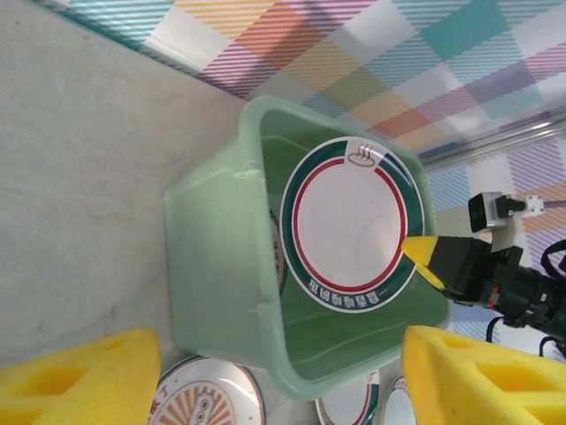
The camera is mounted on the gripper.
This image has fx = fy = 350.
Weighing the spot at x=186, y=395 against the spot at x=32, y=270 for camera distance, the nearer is the spot at x=32, y=270.
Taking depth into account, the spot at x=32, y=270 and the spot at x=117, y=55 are 268 mm apart.
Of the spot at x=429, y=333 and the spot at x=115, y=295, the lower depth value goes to the spot at x=429, y=333.
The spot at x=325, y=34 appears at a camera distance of 455 mm.
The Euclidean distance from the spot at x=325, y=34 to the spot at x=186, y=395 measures 473 mm.
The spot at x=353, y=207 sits 377 mm from the camera.
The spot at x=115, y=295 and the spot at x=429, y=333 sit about 347 mm from each other.
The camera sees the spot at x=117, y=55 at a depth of 418 mm.
